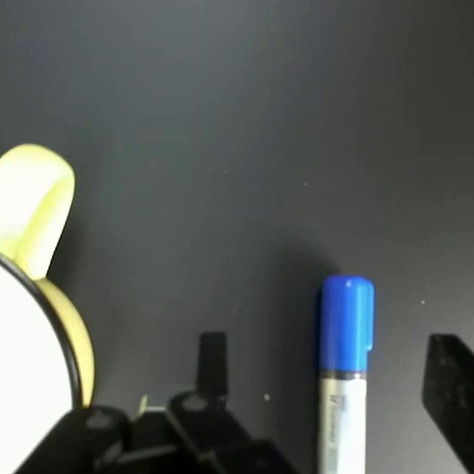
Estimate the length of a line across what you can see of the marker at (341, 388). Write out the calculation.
Physical span ≈ 1.8 cm
Endpoints: (319, 388), (366, 389)
Apparent span = √((366 − 319)² + (389 − 388)²) = 47 px
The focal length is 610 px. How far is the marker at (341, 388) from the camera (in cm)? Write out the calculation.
Distance = focal length × physical span ÷ apparent span = 610 × 1.8 ÷ 47 = 23.4 cm
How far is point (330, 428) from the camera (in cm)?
24.0
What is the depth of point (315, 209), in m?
0.25
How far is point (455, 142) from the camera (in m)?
0.25
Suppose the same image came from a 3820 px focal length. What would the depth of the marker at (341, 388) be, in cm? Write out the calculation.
Distance = focal length × physical span ÷ apparent span = 3820 × 1.8 ÷ 47 = 146.3 cm
